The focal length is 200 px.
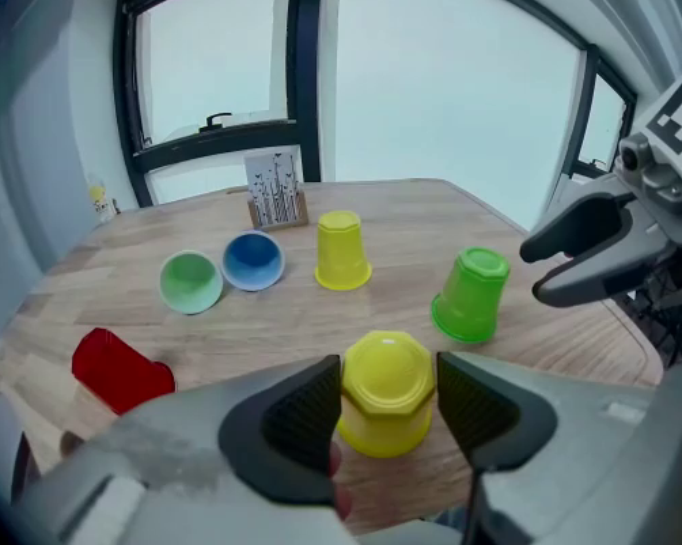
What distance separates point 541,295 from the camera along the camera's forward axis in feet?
0.333

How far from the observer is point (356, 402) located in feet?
0.337

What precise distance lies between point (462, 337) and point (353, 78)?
1000 millimetres

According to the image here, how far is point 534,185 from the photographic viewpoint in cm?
93.1

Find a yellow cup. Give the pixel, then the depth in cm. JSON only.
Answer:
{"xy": [386, 390], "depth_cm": 10.1}

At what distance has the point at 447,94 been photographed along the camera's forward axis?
0.658 metres

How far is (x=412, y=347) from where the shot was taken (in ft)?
0.359

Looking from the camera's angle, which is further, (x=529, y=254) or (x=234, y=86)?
(x=234, y=86)

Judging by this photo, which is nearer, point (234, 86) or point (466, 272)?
point (466, 272)

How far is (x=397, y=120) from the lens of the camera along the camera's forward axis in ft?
2.483

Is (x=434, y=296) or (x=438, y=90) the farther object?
(x=438, y=90)

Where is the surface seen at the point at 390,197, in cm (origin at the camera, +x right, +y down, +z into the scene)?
(12.1, -18.8, 48.2)

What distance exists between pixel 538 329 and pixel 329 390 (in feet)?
0.773

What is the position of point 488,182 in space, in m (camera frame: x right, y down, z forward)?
(0.857, -0.527, 0.938)

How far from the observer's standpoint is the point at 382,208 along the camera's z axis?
1.409 feet

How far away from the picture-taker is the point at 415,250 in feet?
0.984

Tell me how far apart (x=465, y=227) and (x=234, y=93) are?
1.047 meters

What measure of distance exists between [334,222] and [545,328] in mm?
276
